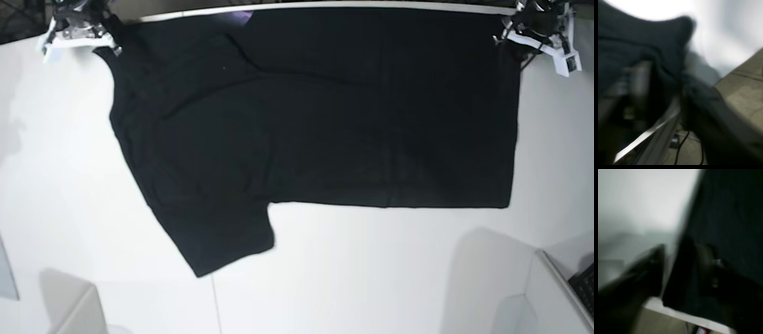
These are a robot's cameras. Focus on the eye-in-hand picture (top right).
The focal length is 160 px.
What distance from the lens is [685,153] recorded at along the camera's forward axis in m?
0.982

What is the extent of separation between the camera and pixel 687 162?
0.997 metres

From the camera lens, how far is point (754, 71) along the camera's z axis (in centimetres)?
77.3

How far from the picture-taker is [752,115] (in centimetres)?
83.1

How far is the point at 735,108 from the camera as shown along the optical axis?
0.838 m

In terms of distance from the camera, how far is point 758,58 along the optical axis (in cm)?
75.4

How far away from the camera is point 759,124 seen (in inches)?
32.94
